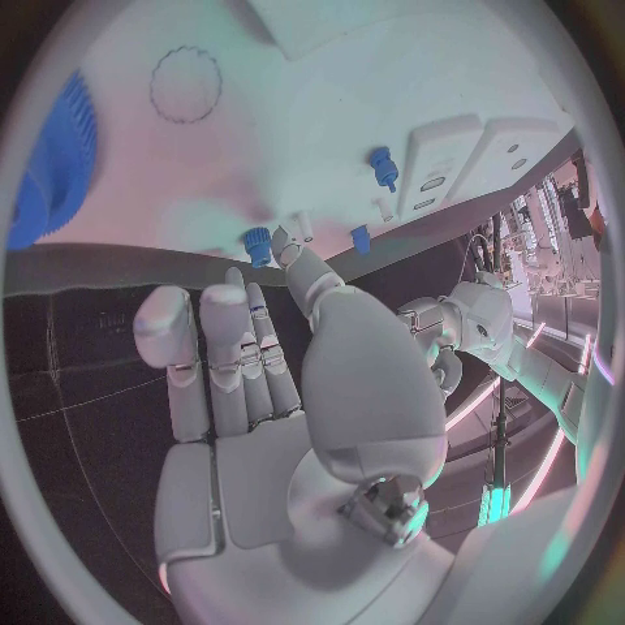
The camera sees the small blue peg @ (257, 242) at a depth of 0.125 meters.
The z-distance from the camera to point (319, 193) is 0.114 meters.
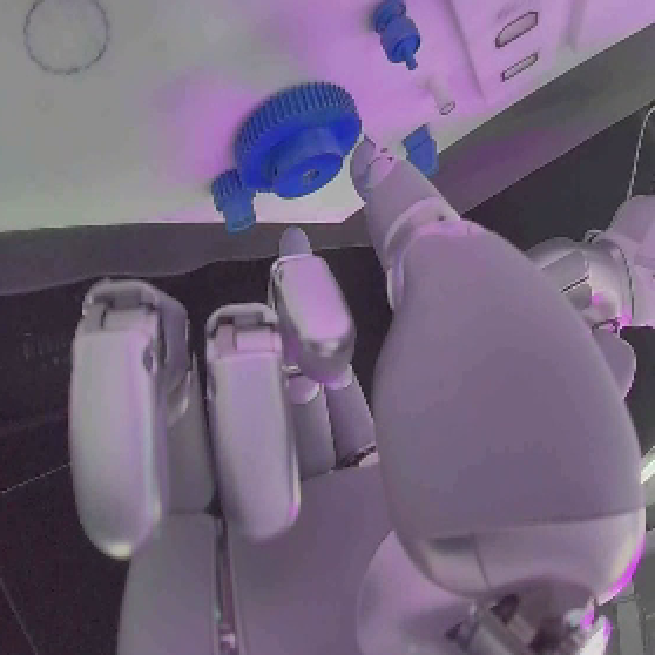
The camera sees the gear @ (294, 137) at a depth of 0.123 meters.
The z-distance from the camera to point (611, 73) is 0.178 meters.
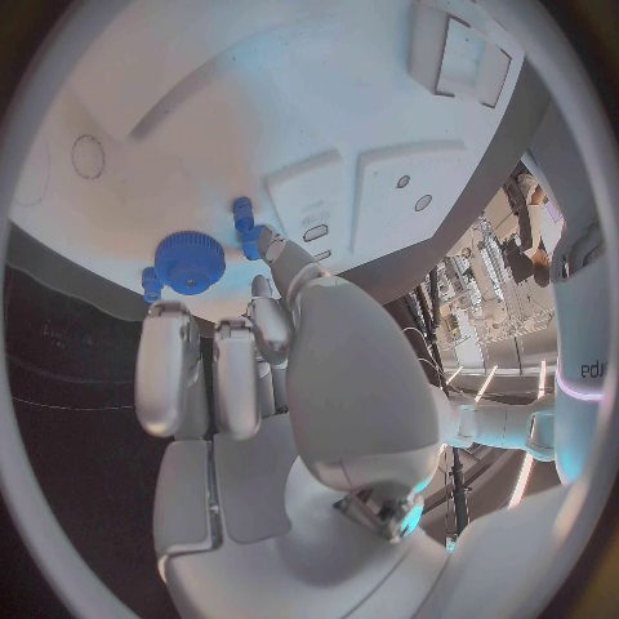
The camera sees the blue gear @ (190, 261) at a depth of 0.115 meters.
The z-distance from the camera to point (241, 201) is 0.106 meters.
